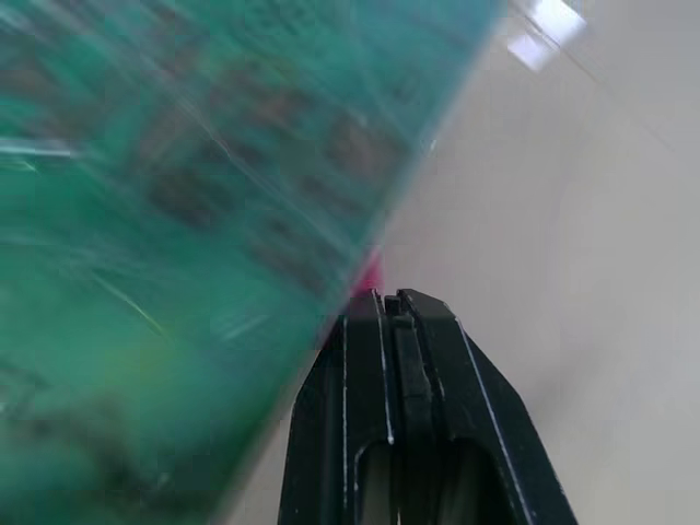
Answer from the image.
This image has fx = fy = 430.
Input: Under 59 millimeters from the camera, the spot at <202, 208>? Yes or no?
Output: No.
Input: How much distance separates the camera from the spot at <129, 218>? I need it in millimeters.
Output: 95 millimeters.
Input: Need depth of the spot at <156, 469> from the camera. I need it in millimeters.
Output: 73 millimeters.
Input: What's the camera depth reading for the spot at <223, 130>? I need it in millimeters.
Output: 106 millimeters.
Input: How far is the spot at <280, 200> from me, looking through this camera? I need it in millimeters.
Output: 98 millimeters.
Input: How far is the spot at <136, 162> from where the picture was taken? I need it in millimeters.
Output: 100 millimeters.
